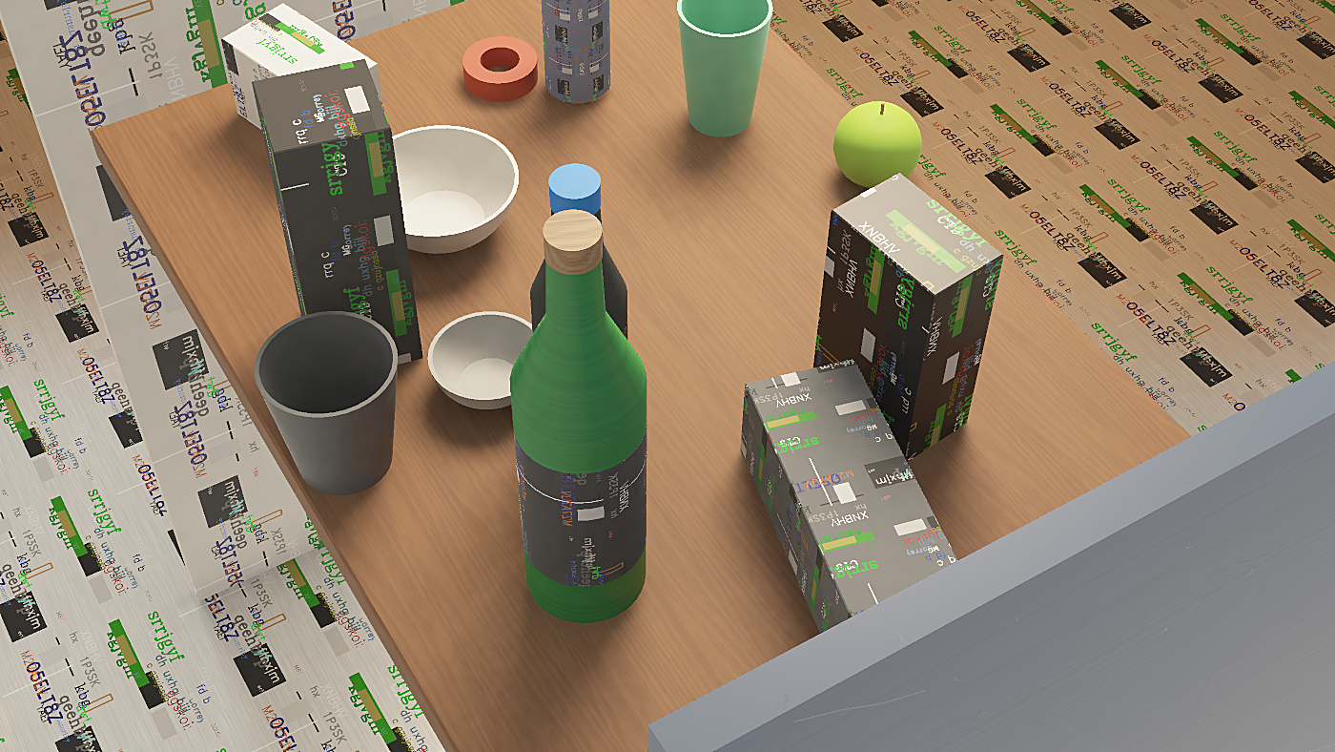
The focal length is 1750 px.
The bottle at x=580, y=438 — depth? Answer: 95 centimeters
I want to know how far the cup at x=722, y=61 is from the camera. Answer: 132 centimeters
What is the depth value of the bowl at x=479, y=358? Answer: 122 centimeters
I want to know how far the point at x=1225, y=246 is from the camera. Answer: 264 centimeters
